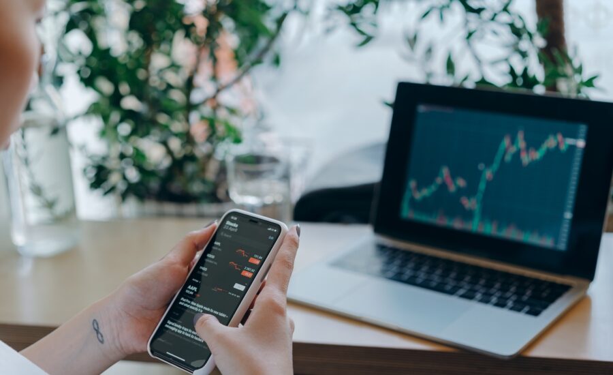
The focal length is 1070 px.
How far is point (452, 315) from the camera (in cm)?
108.8
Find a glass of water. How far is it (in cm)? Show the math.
Location: (261, 183)
Edges: (234, 153), (291, 219)
Span in the image = sqrt((291 - 234)^2 + (219 - 153)^2) = 87 px
Actual span ≈ 10.8 cm
Distance = focal length * actual span / span in the image = 1070 * 10.8 / 87 = 132.8 cm
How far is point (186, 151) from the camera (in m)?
1.58
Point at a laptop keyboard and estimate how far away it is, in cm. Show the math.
Location: (457, 279)
Edges: (336, 261), (557, 298)
Span in the image = sqrt((557 - 336)^2 + (298 - 261)^2) = 224 px
Actual span ≈ 24.5 cm
Distance = focal length * actual span / span in the image = 1070 * 24.5 / 224 = 117.0 cm
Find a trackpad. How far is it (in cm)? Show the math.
Location: (403, 305)
Edges: (340, 298), (468, 308)
Span in the image = sqrt((468 - 340)^2 + (308 - 298)^2) = 128 px
Actual span ≈ 13.3 cm
Distance = focal length * actual span / span in the image = 1070 * 13.3 / 128 = 111.2 cm
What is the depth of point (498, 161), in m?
1.20
